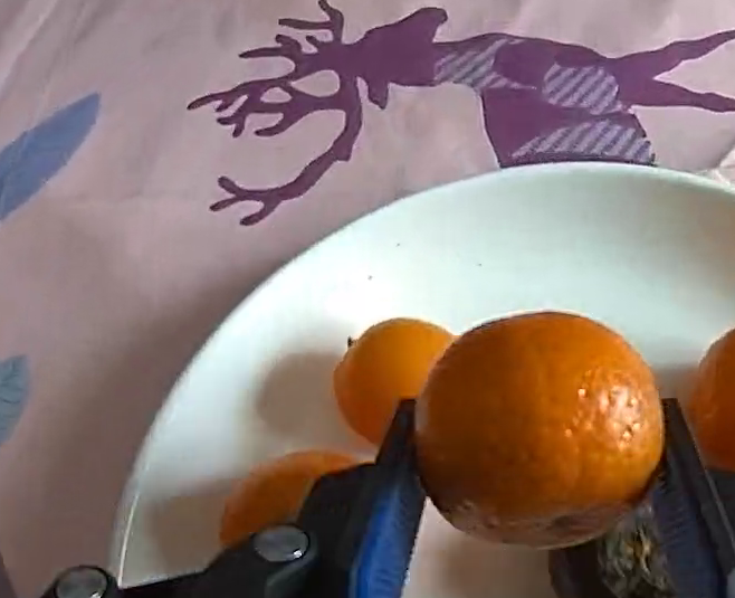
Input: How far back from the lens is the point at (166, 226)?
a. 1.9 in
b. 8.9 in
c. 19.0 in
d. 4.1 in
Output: b
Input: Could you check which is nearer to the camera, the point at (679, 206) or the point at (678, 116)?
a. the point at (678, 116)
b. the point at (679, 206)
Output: b
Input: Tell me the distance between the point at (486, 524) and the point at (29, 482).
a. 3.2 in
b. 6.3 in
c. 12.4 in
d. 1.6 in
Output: b
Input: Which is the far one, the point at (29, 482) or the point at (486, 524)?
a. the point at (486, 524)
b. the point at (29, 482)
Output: b
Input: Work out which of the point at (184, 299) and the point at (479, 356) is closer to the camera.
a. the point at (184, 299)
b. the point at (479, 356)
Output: b
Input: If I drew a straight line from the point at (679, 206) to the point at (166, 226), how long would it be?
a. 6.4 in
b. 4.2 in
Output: a
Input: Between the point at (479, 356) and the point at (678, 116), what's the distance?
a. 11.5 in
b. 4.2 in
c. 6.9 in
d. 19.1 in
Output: c
